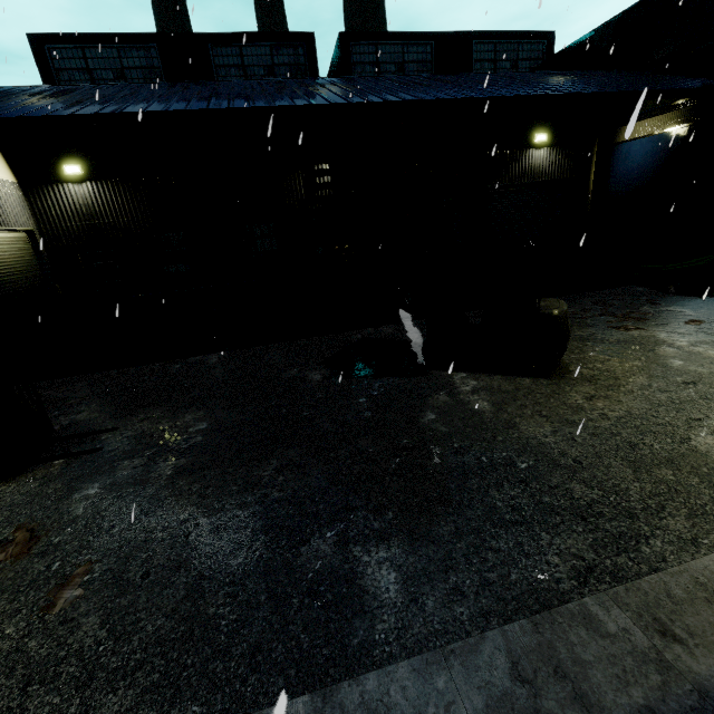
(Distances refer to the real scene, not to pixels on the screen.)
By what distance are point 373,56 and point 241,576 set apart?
20.5m

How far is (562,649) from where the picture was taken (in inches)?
90.9

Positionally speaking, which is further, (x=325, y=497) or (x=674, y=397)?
(x=674, y=397)

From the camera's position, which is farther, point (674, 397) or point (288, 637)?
point (674, 397)

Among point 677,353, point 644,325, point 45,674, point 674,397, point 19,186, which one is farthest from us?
point 19,186

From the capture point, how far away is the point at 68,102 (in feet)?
29.3

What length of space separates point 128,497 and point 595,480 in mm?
5430

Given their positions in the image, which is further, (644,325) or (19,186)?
(19,186)

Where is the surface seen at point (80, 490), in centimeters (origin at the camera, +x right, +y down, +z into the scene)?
(-357, 172, 461)

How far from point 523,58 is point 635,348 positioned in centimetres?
1840

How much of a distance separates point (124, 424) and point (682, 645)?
24.0 feet

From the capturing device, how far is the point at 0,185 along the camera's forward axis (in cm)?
1145

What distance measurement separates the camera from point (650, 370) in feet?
20.1

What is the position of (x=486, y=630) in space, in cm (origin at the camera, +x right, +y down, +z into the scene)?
(94, 199, 259)

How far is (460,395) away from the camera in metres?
5.98

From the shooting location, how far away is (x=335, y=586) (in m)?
3.03

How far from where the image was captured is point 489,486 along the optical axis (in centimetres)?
394

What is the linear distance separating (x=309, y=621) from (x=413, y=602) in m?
0.82

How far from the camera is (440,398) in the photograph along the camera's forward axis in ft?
19.5

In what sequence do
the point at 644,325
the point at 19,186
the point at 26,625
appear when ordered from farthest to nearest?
the point at 19,186
the point at 644,325
the point at 26,625

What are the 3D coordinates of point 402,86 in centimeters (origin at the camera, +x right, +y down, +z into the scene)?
(141, -847, 1117)

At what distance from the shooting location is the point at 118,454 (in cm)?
533

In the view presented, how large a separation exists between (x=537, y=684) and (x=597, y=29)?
24.3 m
